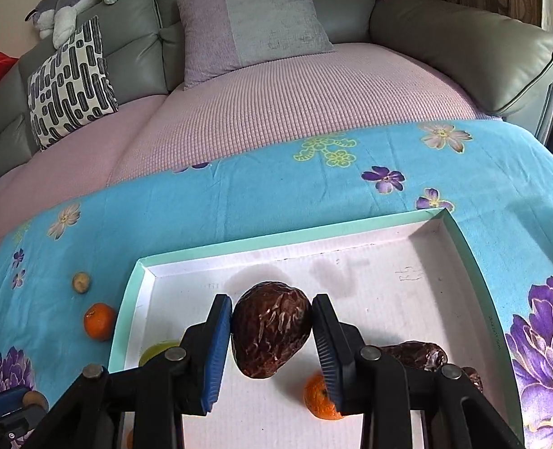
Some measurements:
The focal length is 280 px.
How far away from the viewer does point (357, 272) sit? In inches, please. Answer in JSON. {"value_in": 8.7}
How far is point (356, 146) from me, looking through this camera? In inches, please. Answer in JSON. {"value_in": 13.1}
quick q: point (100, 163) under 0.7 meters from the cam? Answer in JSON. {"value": true}
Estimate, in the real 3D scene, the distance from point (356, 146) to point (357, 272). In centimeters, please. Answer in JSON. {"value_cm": 18.2}
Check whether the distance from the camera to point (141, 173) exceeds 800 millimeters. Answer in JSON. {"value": false}
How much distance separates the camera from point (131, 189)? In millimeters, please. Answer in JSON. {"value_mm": 378}
